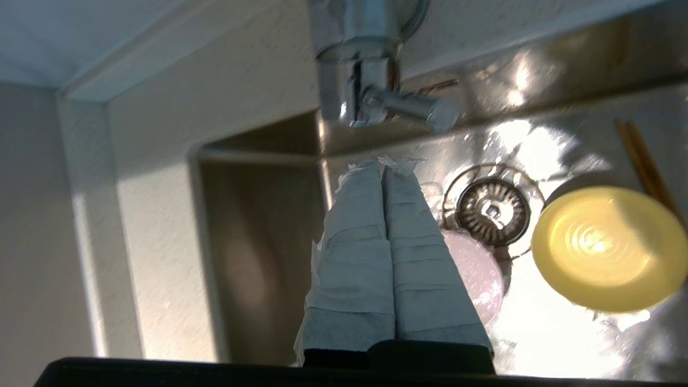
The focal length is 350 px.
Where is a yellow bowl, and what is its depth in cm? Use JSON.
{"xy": [607, 247], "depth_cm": 35.0}
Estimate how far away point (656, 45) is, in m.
0.23
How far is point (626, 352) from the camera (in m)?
0.35
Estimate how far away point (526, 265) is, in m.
0.40
